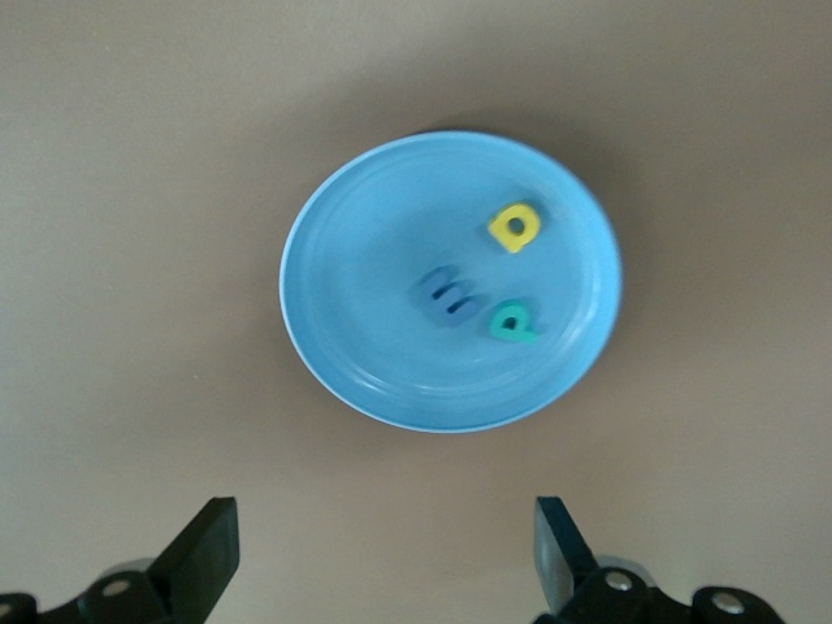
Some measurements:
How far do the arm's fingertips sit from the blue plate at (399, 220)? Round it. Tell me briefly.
The blue plate sits 7 inches from the gripper's fingertips.
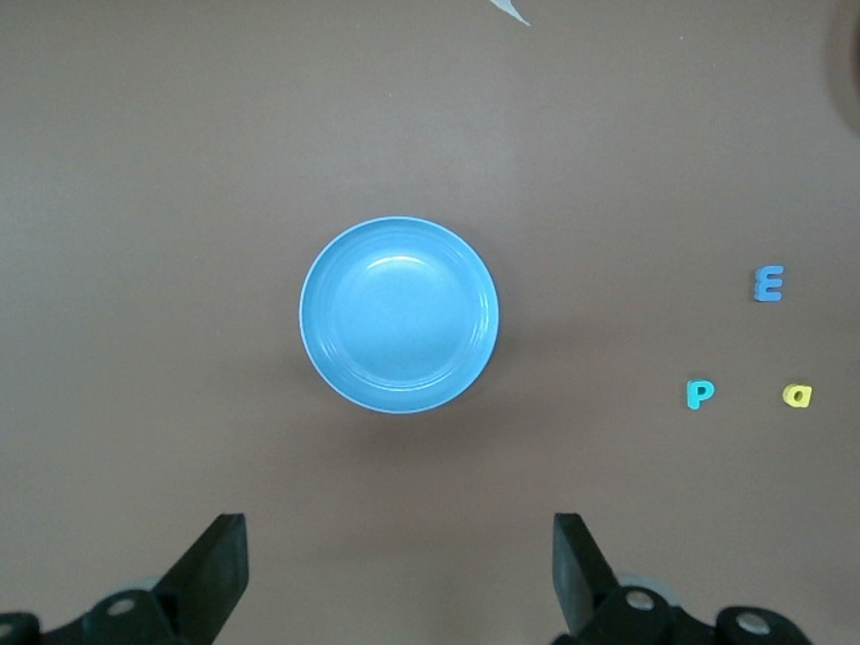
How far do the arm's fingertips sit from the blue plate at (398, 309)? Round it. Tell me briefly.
The blue plate sits 15 inches from the gripper's fingertips.
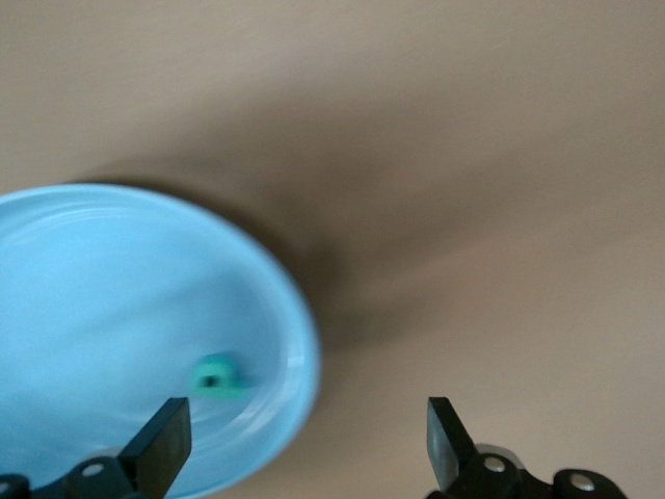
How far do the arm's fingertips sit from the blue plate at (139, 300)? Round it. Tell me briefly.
The blue plate sits 4 inches from the gripper's fingertips.
